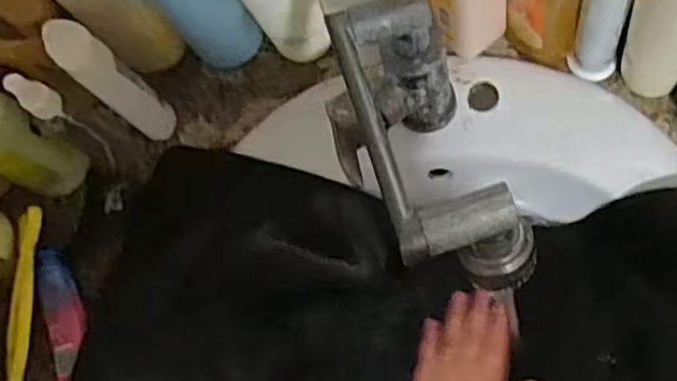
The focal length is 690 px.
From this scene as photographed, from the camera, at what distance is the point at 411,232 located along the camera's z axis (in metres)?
0.386

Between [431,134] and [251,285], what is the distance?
209mm

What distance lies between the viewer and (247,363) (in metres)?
0.614

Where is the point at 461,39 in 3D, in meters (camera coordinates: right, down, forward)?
(0.110, -0.131, 0.612)

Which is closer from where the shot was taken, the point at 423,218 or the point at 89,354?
the point at 423,218

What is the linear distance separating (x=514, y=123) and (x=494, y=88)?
3.7 centimetres

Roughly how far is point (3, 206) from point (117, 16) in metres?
0.194

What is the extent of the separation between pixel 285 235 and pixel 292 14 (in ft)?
0.626

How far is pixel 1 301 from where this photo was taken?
656 millimetres

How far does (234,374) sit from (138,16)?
1.005 feet

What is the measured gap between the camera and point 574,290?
0.562 metres

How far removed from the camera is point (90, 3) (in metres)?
0.630

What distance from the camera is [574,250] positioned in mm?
570

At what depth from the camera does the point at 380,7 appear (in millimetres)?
482

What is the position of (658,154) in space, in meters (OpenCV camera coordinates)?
(0.284, -0.035, 0.577)

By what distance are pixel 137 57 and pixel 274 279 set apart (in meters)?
0.225

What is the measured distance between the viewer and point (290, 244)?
25.95 inches

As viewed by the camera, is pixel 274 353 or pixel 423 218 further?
pixel 274 353

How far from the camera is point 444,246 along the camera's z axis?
38.3 centimetres

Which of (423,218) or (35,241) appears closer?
(423,218)

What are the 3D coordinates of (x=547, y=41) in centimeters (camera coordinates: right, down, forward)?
(18.3, -13.1, 59.6)
